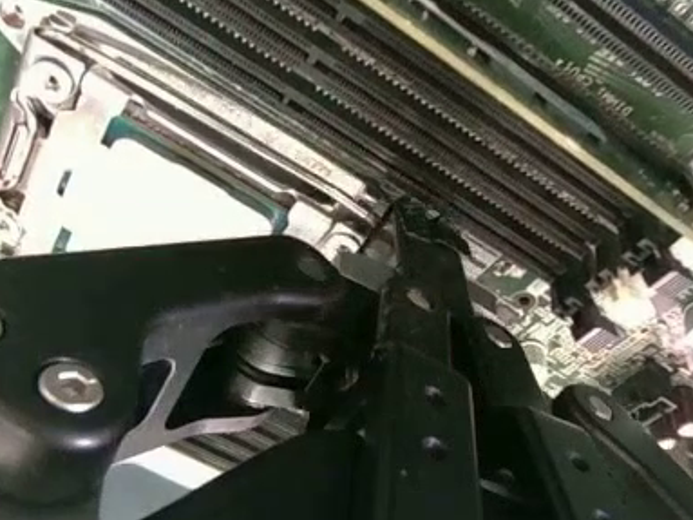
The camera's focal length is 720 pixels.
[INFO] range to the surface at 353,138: 146 mm.
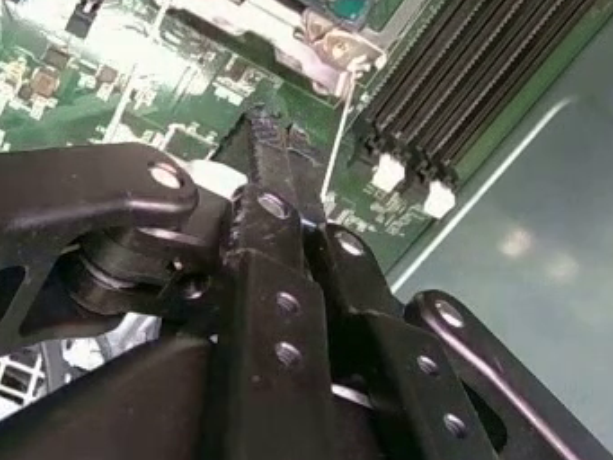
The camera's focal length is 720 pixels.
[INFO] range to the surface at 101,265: 104 mm.
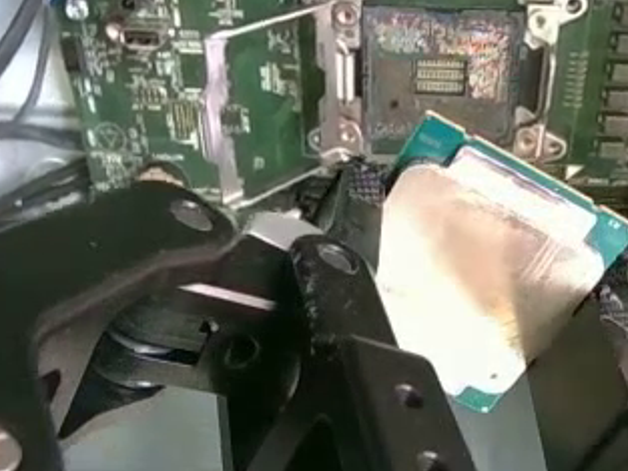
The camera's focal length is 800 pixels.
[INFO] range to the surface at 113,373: 101 mm.
